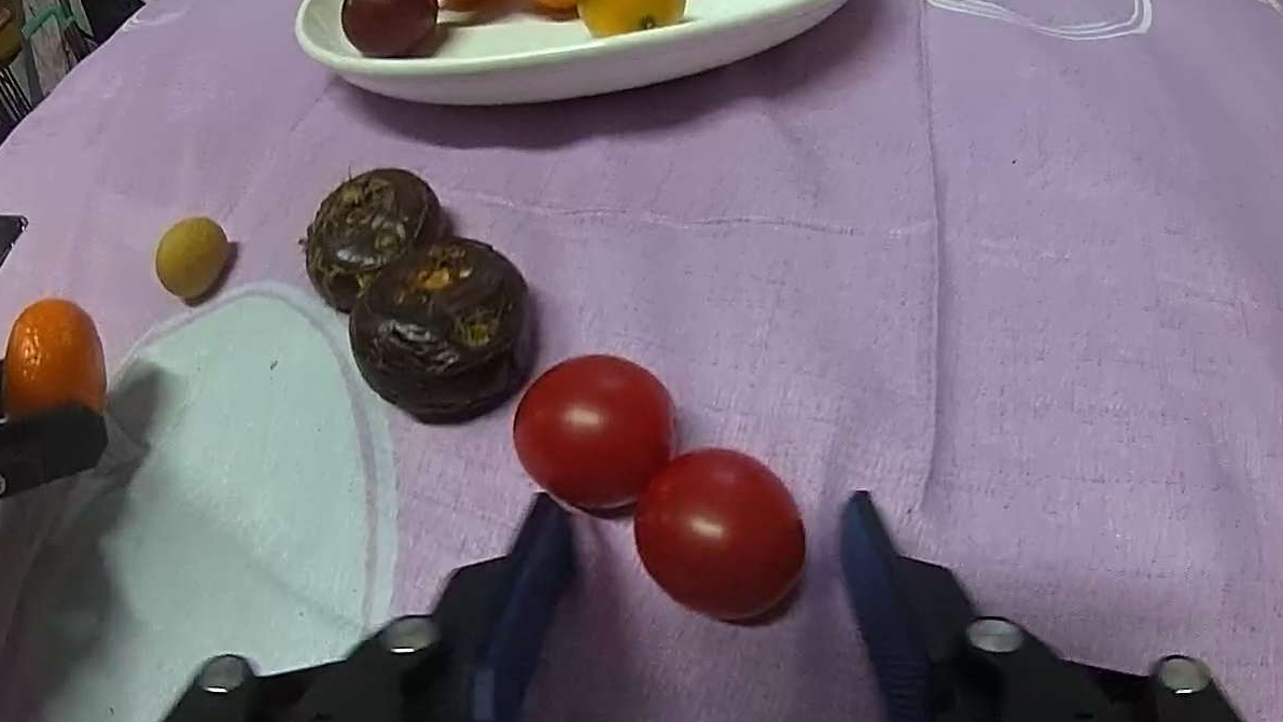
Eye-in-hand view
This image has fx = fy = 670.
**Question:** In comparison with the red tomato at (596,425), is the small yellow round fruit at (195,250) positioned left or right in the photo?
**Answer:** Left

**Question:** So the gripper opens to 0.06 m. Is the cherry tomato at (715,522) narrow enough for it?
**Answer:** Yes

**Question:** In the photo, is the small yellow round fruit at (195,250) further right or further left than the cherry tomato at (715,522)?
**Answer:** Left

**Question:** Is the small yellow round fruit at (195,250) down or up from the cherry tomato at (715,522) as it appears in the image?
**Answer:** Up

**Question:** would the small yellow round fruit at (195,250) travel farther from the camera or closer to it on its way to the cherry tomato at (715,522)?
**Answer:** Closer

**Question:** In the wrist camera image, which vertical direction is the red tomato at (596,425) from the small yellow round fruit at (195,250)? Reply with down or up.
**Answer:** Down

